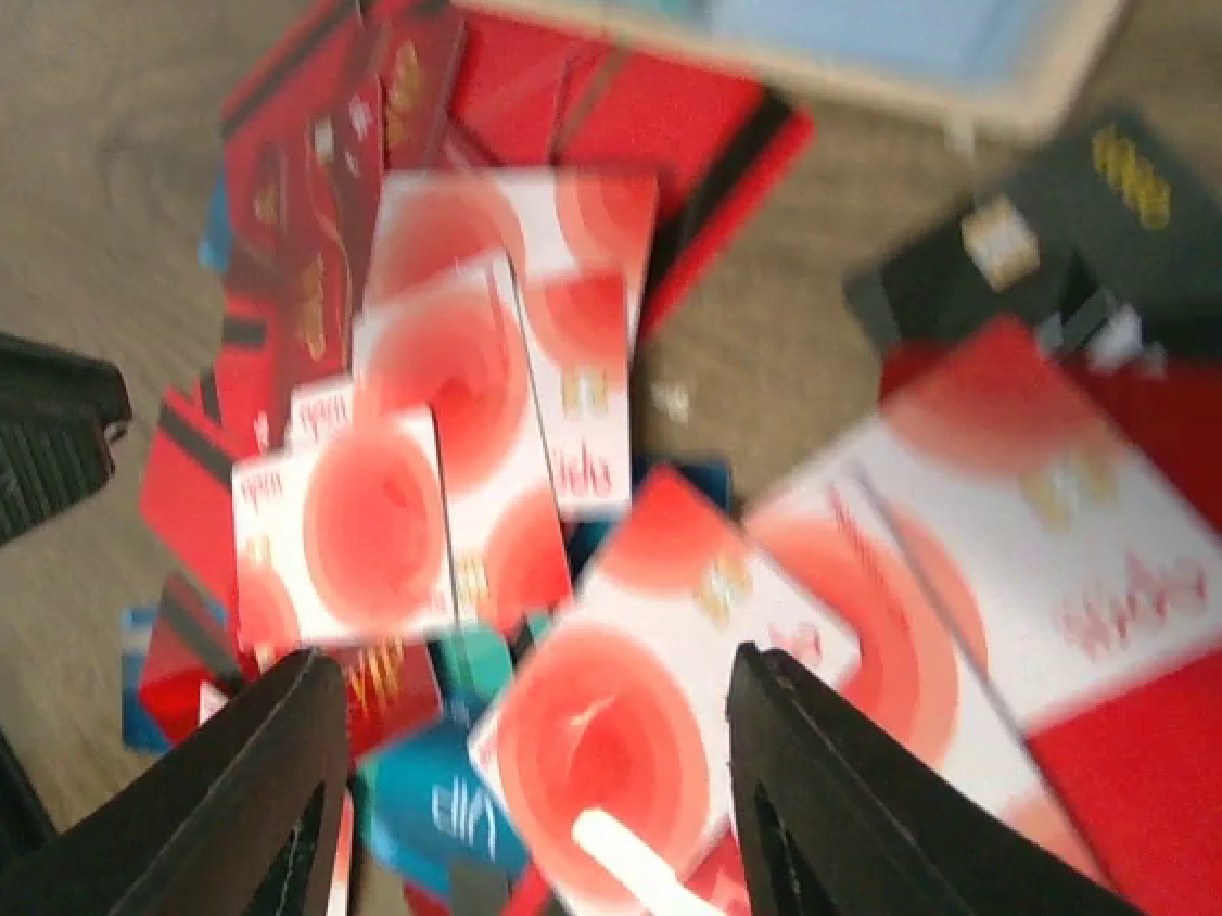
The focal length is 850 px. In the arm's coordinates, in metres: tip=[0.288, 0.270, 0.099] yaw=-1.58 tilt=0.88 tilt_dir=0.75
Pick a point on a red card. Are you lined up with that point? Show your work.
Red card: pixel (1131, 762)
Spot straight below the gripper: (810, 636)
Gap right in the picture ≈ 0.046 m
Gap up in the picture ≈ -0.015 m
Picture right, in the arm's axes = (cos(yaw), sin(yaw)) = (cos(-1.58), sin(-1.58)) = (-0.009, -1.000)
Picture up, in the arm's axes = (-sin(yaw), cos(yaw)) = (1.000, -0.009)
Move = gap right * picture right + gap up * picture up = 0.046 * (-0.009, -1.000) + (-0.015) * (1.000, -0.009) = (-0.015, -0.046) m
Goal = tip + move = (0.288, 0.270) + (-0.015, -0.046) = (0.273, 0.224) m
Distance to move = sqrt((-0.015)^2 + (-0.046)^2) = 0.048 m
Lined up (within 0.02 m)? 0.048 >= 0.02, so no
